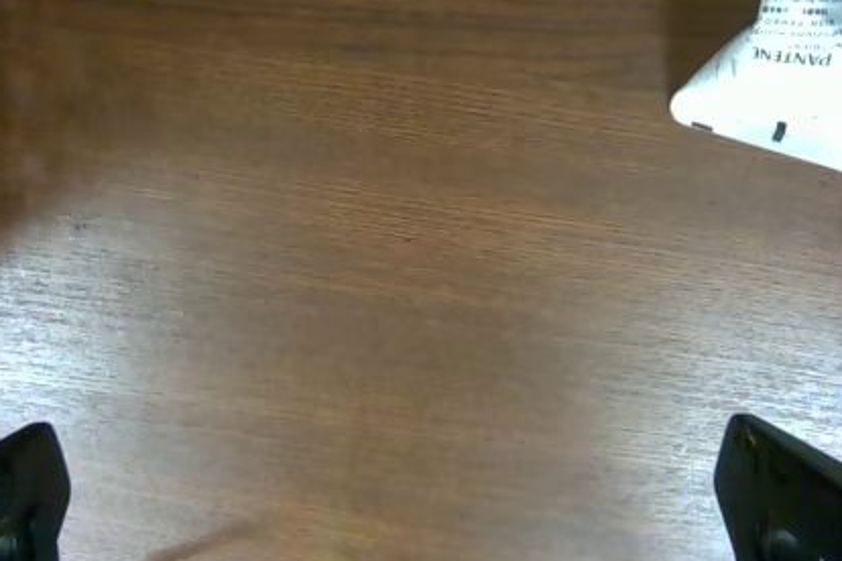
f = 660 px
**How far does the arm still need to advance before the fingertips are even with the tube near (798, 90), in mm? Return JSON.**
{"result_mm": 132}

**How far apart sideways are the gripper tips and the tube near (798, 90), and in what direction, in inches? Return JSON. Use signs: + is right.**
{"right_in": 5.0}

